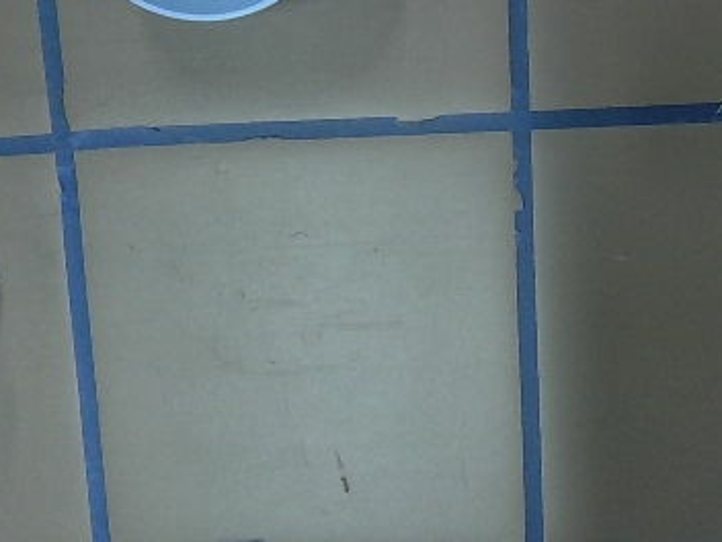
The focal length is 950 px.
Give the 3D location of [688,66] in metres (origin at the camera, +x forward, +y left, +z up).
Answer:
(0.465, -0.166, 0.104)

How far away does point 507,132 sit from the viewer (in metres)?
0.486

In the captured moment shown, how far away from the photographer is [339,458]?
535 millimetres

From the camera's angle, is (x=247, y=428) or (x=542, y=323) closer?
(x=542, y=323)

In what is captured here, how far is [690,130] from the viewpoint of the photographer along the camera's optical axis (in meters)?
0.471

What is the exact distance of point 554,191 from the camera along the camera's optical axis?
1.600 ft

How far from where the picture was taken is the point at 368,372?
522mm

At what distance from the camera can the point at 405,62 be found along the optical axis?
19.16 inches

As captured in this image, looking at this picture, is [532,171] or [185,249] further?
[185,249]

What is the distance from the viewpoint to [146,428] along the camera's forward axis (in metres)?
0.548

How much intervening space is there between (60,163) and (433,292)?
21.0 centimetres

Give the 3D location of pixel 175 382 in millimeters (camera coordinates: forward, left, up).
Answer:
(540, 100, -61)

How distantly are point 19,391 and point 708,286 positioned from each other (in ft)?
1.245

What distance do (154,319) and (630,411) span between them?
26.2cm

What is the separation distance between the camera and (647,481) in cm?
51.0

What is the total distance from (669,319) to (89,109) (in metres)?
0.325

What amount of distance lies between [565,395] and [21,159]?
0.316 metres

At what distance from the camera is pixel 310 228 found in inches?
20.14

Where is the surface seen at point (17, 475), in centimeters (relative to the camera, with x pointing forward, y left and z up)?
(56.5, 19.0, -11.3)

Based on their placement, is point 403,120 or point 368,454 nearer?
point 403,120

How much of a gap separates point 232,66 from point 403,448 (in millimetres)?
224
